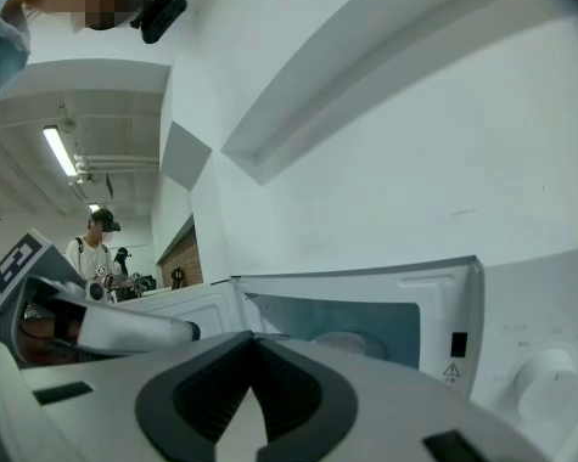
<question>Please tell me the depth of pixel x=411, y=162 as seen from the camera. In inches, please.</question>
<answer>13.9 in</answer>
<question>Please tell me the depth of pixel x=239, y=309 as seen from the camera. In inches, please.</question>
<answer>12.3 in</answer>
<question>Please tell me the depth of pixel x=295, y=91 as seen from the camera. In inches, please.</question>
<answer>17.9 in</answer>
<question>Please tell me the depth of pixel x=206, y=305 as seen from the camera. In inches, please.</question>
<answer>10.8 in</answer>
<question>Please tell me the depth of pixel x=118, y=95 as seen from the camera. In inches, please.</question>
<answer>46.2 in</answer>
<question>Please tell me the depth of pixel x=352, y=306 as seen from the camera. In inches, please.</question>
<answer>17.3 in</answer>
